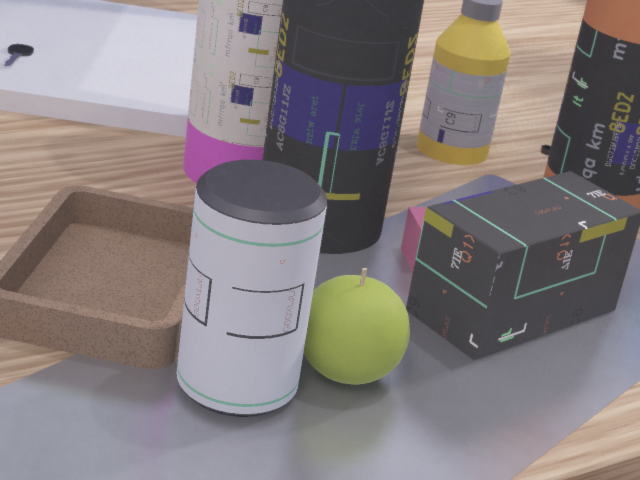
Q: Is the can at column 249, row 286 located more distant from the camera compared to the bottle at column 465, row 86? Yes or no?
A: no
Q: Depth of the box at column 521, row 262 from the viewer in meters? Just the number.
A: 0.729
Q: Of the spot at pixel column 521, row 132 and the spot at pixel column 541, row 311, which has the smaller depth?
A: spot at pixel column 541, row 311
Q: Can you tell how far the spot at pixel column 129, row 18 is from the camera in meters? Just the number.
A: 1.137
